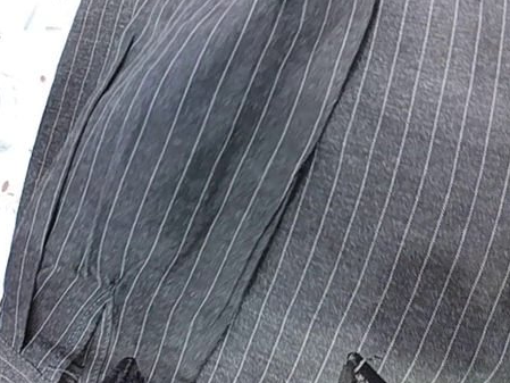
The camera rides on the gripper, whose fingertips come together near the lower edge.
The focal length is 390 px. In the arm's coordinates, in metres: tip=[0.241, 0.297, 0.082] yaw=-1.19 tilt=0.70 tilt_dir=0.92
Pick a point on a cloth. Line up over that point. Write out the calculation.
Cloth: at (412, 232)
Going straight down, the gripper lands at: (306, 316)
Gap right in the picture ≈ 0.047 m
Gap up in the picture ≈ 0.035 m
Picture right, in the arm's axes = (cos(yaw), sin(yaw)) = (cos(-1.19), sin(-1.19)) = (0.372, -0.928)
Picture up, in the arm's axes = (-sin(yaw), cos(yaw)) = (0.928, 0.372)
Move = gap right × picture right + gap up × picture up = 0.047 × (0.372, -0.928) + 0.035 × (0.928, 0.372) = (0.050, -0.031) m
Goal = tip + move = (0.241, 0.297) + (0.050, -0.031) = (0.291, 0.266) m
Distance to move = √(0.050² + (-0.031)²) = 0.059 m
Lined up before the move (within 0.02 m)? 0.059 ≥ 0.02, so no
